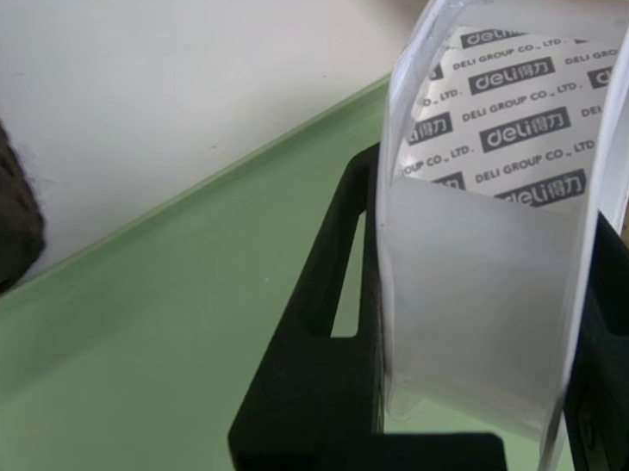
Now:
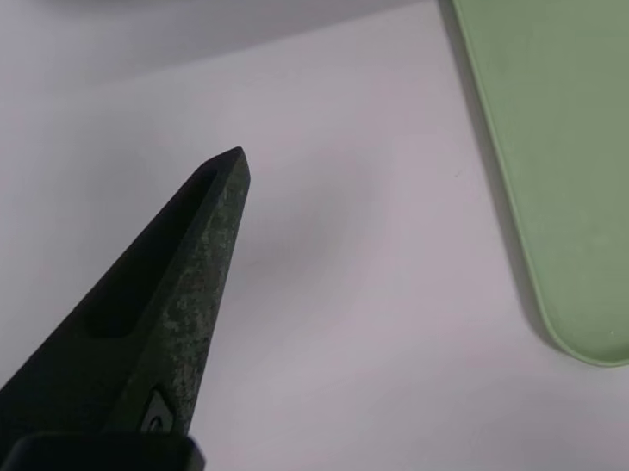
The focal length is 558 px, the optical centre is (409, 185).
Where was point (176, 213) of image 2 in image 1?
on the gripper
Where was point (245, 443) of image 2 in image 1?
out of view
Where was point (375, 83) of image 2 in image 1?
out of view
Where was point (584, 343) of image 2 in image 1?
out of view
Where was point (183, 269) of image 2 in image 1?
on the gripper
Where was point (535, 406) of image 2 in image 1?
out of view
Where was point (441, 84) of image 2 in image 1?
out of view
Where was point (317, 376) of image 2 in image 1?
out of view
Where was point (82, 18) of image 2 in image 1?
out of view
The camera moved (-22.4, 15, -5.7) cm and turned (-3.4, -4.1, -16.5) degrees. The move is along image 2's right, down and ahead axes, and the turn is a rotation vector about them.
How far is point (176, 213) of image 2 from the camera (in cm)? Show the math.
Same point in image 1: it moves with the camera, so can't triangulate
Estimated depth ≈ 9.8 cm
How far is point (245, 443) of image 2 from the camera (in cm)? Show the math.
Same point in image 1: out of view, so can't triangulate
Estimated depth ≈ 29.2 cm
